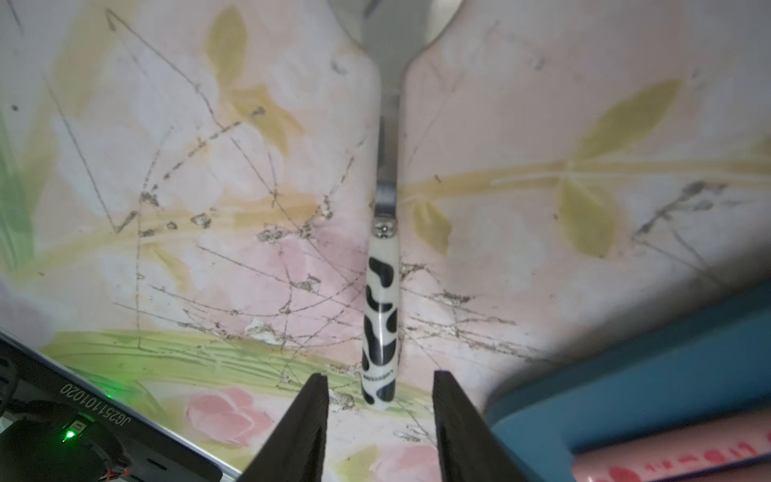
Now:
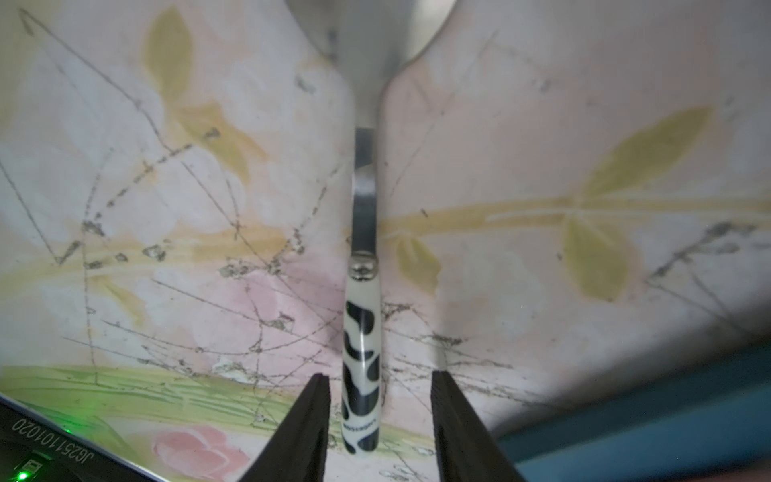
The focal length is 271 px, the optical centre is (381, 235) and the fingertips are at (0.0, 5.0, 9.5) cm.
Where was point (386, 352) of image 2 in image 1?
[402, 311]
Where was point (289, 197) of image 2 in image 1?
[321, 166]
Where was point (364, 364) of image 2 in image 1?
[383, 316]
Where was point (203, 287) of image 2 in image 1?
[242, 252]
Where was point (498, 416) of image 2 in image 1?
[502, 373]
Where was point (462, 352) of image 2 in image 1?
[470, 310]
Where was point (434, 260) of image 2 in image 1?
[446, 222]
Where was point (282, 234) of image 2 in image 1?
[314, 200]
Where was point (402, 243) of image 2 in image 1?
[417, 207]
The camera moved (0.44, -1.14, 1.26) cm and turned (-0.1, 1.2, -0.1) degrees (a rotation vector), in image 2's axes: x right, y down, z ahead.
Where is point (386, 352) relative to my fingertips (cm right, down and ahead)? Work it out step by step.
Same point in image 1: (402, 311)
Lens distortion: small
With the camera's turn undone = (402, 311) rotated by (0.1, -1.2, 0.1) degrees = (396, 310)
Parallax in y = 310 - 352 = -42 px
Pixels from centre = 310 - 235 = 75 px
Depth = (focal length * move down - pixels from centre * move ahead) / parallax = (271 * (-1.14) - 75 * 1.26) / (-42) = (-308.94 - 94.5) / (-42) = -403.44 / (-42) = 9.6 cm
Right of the camera ~ 0.2 cm
Down from the camera ~ 3.9 cm
Offset = (right, down, depth) - fingertips = (0.2, 3.9, 9.6) - (0.0, 5.0, 9.5) = (0.2, -1.1, 0.1) cm
Would the fingertips close on that exact spot? maybe
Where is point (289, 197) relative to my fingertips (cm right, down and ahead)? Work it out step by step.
Same point in image 1: (321, 166)
Lens distortion: small, but non-square pixels can throw off triangulation
Estimated depth ~ 7.7 cm
Right of the camera = (x - centre x) * depth / focal length = (289 - 381) * 7.7 / 271 = -2.6 cm
Down from the camera = (y - centre y) * depth / focal length = (197 - 235) * 7.7 / 271 = -1.1 cm
Offset = (right, down, depth) - fingertips = (-2.6, -1.1, 7.7) - (0.0, 5.0, 9.5) = (-2.6, -6.1, -1.8) cm
Would the fingertips close on that exact spot? no
